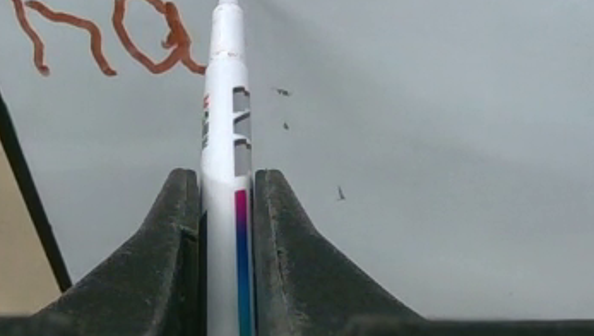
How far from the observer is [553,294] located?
11.59 inches

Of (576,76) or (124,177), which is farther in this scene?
(124,177)

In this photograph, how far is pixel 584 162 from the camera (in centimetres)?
24.9

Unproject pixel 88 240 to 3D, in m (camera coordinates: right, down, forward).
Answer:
(-0.077, 0.026, 0.270)

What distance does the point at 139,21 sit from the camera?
0.209 metres

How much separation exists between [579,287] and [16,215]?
24.3 centimetres

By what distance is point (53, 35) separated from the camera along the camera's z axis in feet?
0.692

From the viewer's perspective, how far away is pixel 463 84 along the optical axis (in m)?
0.227

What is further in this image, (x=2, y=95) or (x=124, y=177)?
(x=124, y=177)

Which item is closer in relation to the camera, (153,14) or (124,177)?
(153,14)

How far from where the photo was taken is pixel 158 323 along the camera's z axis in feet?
0.247

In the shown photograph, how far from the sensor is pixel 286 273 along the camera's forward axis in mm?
94

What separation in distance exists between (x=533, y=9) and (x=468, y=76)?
2.7 cm

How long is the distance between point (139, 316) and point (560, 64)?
0.177 meters

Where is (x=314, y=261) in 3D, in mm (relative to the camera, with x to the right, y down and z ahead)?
(2, 12, 98)

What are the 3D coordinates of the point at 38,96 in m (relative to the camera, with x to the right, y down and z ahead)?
(-0.081, -0.022, 0.226)

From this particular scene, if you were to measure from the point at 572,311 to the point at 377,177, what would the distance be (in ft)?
0.354

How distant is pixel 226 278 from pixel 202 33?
12.9 cm

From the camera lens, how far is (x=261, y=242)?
0.343 ft

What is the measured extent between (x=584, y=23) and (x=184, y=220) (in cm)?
14.7

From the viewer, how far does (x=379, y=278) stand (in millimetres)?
287
